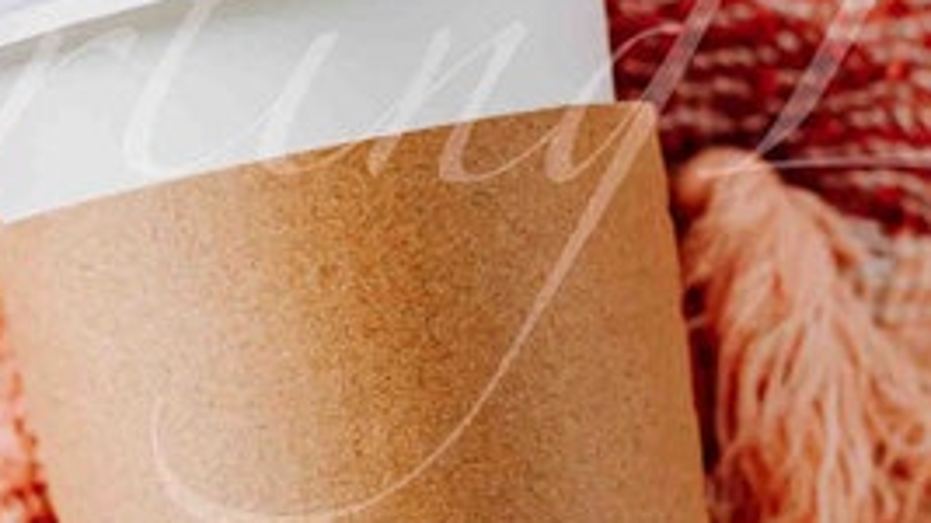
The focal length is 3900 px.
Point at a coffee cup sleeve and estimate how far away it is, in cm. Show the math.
Position in the image: (367, 406)
Edges: (47, 475), (681, 343)
Apparent span = √((681 − 47)² + (475 − 343)²) = 648 px
Actual span ≈ 7.9 cm
Distance from the camera = focal length × actual span ÷ apparent span = 3900 × 7.9 ÷ 648 = 47.5 cm
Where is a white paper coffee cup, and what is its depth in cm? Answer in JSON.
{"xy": [280, 64], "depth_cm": 46.9}
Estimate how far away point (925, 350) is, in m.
0.56
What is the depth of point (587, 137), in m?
0.48
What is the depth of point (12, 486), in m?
0.54
